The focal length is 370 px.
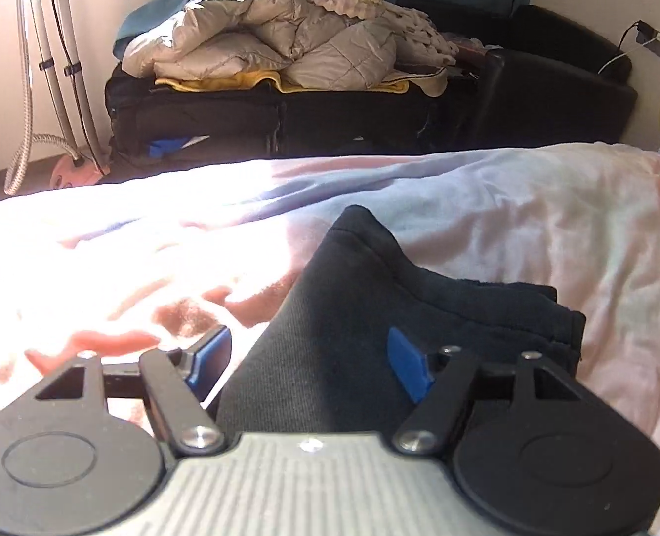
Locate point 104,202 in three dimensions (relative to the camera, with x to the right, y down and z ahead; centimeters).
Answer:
(-18.9, -5.3, 26.5)

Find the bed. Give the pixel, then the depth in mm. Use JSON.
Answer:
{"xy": [540, 203], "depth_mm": 272}

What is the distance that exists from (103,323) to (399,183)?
22.1 centimetres

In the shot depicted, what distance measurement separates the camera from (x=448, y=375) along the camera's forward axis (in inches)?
3.24

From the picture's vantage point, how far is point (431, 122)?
85.2 centimetres

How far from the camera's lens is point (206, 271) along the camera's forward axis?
19.5 cm

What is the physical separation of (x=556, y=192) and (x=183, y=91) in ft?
2.31

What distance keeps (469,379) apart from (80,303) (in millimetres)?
191

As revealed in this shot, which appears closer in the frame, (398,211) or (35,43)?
(398,211)

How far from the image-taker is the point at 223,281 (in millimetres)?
193

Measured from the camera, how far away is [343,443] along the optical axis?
0.06 m

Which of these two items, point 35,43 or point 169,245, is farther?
point 35,43

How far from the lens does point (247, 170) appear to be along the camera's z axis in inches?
11.56

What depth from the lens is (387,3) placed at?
2.664 ft

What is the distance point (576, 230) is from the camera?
0.868 ft

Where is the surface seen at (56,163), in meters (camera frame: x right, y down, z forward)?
(-0.899, -0.332, 0.933)

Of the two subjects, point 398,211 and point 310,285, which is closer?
point 310,285

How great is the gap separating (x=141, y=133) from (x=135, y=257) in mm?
620

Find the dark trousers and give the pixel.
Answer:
(367, 322)
